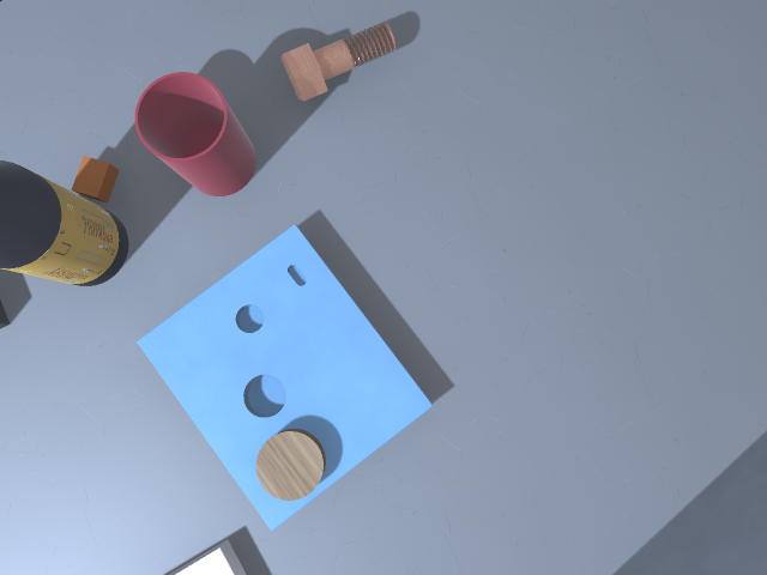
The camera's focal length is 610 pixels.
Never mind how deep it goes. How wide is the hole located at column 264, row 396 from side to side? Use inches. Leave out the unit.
1
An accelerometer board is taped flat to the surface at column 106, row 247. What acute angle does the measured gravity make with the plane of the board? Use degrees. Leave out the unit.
0
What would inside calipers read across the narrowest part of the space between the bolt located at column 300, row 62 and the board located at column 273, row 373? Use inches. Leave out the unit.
3
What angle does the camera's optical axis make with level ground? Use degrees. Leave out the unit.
84
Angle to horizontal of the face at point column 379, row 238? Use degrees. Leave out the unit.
0
